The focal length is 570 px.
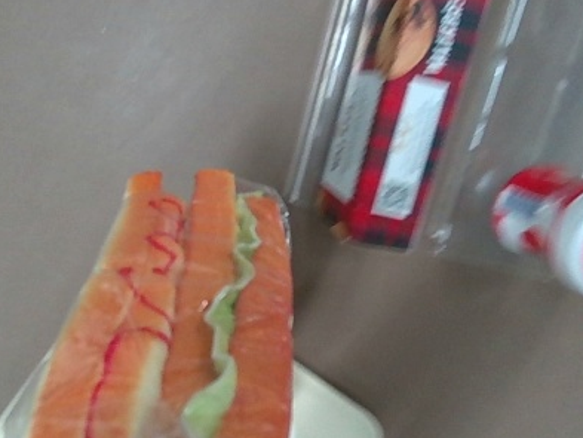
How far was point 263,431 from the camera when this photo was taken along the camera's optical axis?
9.8 cm

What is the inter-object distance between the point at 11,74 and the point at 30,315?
181 millimetres

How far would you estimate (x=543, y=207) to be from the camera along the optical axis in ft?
1.018

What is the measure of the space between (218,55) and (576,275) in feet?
0.850

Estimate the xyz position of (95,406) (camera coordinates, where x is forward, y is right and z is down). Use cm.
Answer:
(9.7, -3.4, 3.3)

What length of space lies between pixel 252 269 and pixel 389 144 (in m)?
0.194

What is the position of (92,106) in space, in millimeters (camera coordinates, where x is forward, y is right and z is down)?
(395, -141, -80)

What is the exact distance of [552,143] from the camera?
17.11 inches

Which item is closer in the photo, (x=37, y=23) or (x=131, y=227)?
(x=131, y=227)

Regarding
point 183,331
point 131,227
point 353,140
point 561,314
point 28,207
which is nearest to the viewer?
point 183,331

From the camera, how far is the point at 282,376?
0.362 feet

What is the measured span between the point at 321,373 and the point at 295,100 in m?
0.216

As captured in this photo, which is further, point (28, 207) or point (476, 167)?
point (476, 167)

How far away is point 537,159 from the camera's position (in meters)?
0.436

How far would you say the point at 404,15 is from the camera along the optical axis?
0.304 metres

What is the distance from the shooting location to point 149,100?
0.399 meters

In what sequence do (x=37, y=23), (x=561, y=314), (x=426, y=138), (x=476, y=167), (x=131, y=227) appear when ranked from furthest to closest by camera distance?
(x=561, y=314) → (x=476, y=167) → (x=37, y=23) → (x=426, y=138) → (x=131, y=227)

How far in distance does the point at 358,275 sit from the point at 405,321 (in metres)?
0.056

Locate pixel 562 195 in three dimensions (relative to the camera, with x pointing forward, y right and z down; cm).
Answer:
(30.2, 13.5, -1.2)

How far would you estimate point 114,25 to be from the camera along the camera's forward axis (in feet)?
1.264

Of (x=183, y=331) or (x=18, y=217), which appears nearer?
(x=183, y=331)

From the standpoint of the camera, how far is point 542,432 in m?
0.500

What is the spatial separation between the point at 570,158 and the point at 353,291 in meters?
0.184
